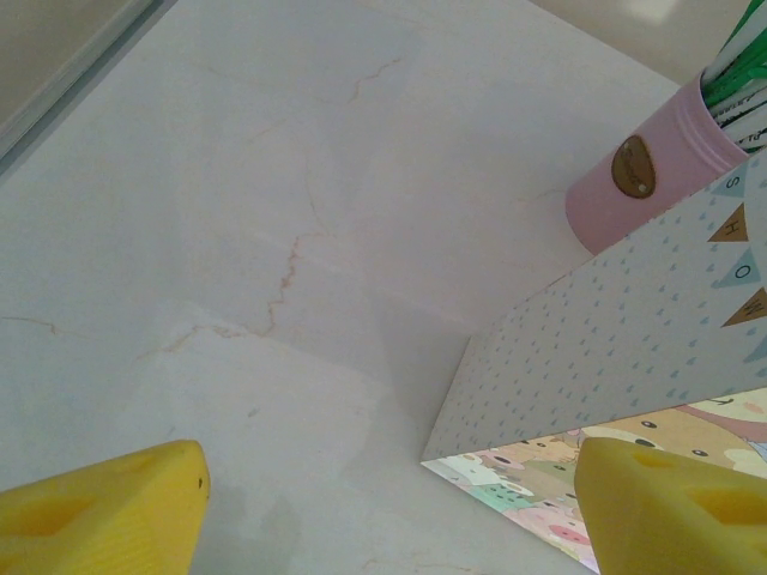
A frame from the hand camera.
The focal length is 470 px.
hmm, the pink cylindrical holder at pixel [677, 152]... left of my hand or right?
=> Right, I think.
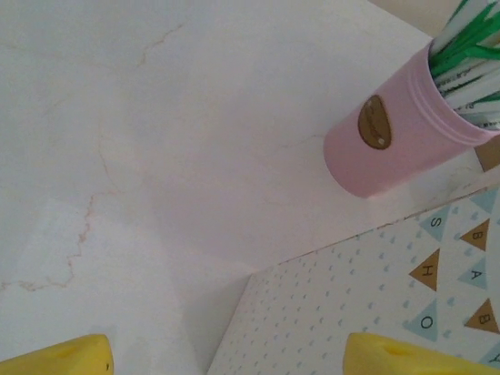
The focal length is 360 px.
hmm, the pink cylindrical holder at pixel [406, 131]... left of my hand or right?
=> Right, I think.
